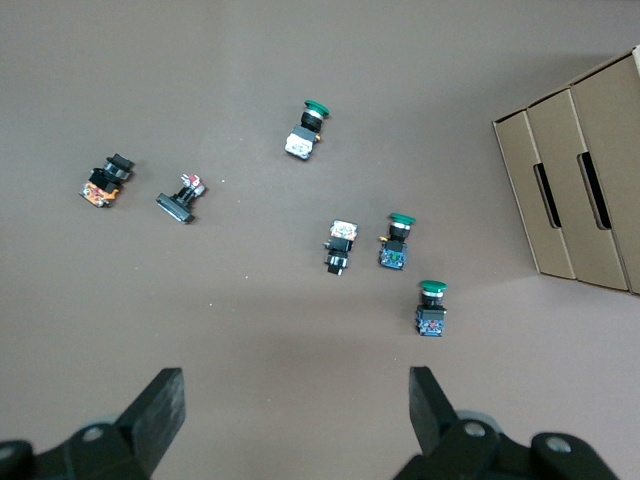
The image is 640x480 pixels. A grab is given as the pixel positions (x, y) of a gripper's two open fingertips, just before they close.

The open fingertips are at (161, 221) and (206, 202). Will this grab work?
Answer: Yes

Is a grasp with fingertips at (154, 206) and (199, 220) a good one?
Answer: Yes

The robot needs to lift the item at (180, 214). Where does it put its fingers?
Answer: [[153, 190], [206, 209]]

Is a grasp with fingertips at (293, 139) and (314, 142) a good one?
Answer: No

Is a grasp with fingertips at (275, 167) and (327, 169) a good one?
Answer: No

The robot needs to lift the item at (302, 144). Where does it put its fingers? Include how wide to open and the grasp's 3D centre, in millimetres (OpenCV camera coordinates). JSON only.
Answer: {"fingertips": [[290, 123], [326, 141]], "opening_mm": 58, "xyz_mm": [-21, -158, 561]}

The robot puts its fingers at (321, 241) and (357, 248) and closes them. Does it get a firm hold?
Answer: Yes

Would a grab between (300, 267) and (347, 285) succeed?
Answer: No

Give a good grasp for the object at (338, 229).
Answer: [[321, 242], [356, 252]]

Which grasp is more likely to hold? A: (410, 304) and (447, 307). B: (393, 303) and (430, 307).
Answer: A

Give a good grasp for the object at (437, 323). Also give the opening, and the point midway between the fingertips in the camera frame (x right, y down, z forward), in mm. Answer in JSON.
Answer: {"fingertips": [[410, 304], [448, 308]], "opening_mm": 58, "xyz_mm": [160, 98, 580]}

